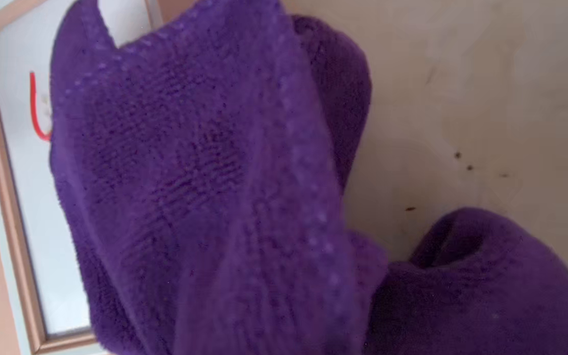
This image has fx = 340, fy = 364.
As for the point at [7, 210] and the point at [538, 207], the farther away is the point at [7, 210].
The distance from the point at [45, 26] to the point at [7, 210] is 9 cm.
The 3D distance between the point at [538, 207] and the point at [377, 236] comes to 5 cm.
The camera depth at the point at [377, 236] is 13 cm.
The distance from the camera to the point at [45, 26] comes out to 15 cm.
Straight-line distance, the point at [435, 115] to the point at [392, 183]: 3 cm.
